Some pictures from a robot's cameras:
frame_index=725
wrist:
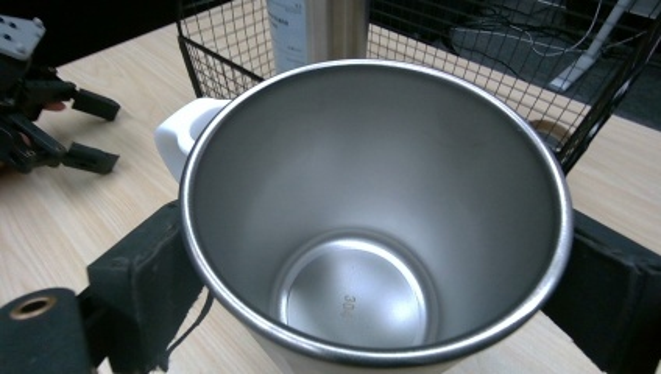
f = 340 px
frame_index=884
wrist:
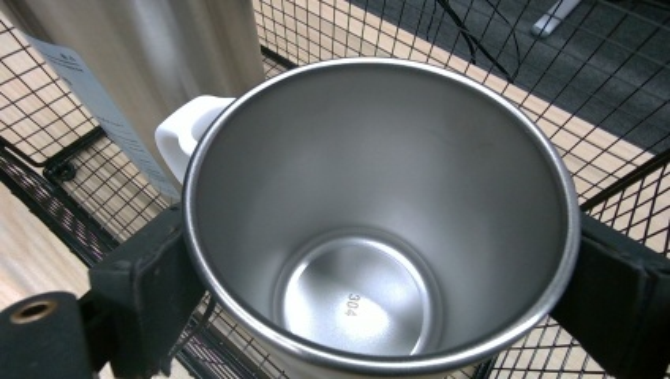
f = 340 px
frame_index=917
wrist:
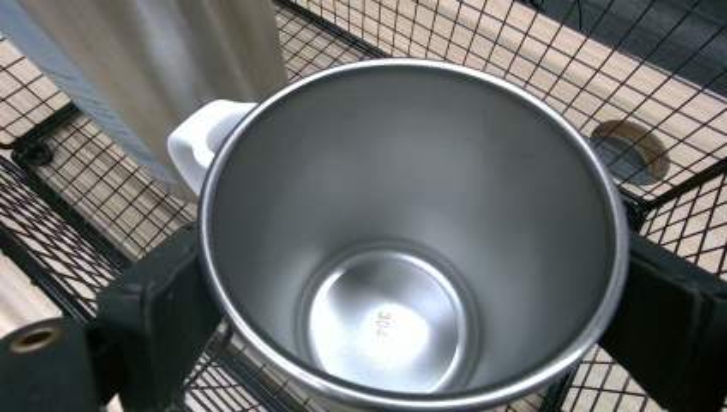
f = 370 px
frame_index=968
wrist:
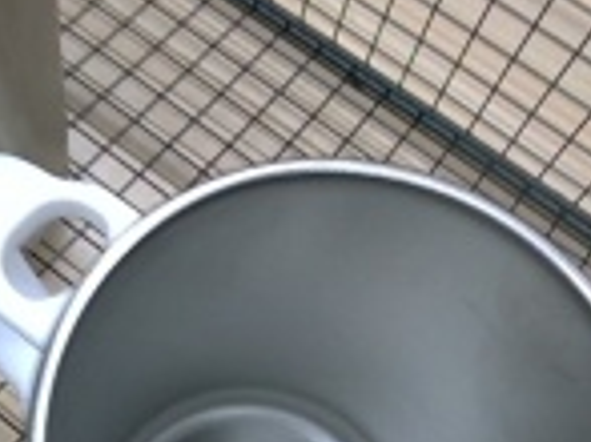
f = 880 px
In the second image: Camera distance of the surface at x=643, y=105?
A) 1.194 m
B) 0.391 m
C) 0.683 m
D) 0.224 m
A

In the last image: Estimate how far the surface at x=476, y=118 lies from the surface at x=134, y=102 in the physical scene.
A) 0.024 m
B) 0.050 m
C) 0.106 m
C

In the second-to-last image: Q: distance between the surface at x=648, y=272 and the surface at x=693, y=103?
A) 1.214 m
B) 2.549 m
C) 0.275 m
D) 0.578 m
C

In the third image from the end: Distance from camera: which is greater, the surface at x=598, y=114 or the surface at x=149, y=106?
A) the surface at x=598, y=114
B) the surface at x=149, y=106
A

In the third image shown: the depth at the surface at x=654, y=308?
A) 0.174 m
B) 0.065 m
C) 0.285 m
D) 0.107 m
B

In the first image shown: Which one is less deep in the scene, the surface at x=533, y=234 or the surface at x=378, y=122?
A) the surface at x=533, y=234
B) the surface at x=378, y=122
A

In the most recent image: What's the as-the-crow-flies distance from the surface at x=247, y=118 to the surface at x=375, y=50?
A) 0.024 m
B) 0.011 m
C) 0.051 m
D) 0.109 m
C

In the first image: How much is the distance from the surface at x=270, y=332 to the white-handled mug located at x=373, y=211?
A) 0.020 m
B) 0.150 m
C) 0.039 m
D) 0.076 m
D

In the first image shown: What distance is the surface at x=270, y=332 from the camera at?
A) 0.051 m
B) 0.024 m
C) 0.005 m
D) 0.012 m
A

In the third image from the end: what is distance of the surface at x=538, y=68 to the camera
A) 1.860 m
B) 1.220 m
B

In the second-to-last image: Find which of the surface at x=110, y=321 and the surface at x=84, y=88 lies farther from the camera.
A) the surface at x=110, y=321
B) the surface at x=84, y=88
B

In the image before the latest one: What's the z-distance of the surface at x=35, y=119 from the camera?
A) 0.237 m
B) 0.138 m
A

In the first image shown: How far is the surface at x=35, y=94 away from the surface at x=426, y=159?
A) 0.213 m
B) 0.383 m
B

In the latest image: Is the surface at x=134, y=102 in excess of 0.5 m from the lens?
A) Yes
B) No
B

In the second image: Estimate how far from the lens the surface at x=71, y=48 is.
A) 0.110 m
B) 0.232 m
A

